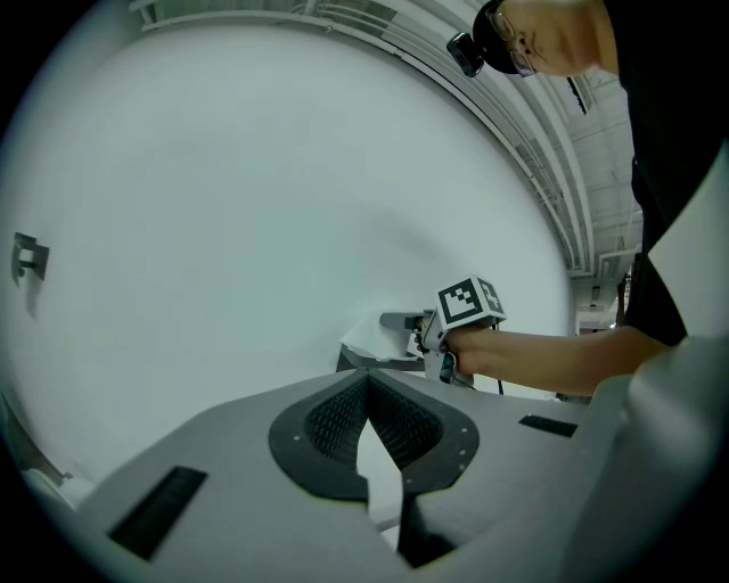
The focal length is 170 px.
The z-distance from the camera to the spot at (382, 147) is 42.5 centimetres.
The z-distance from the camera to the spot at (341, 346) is 33.4 centimetres.
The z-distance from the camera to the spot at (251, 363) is 27.2 centimetres.
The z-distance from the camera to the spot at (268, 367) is 28.5 centimetres.
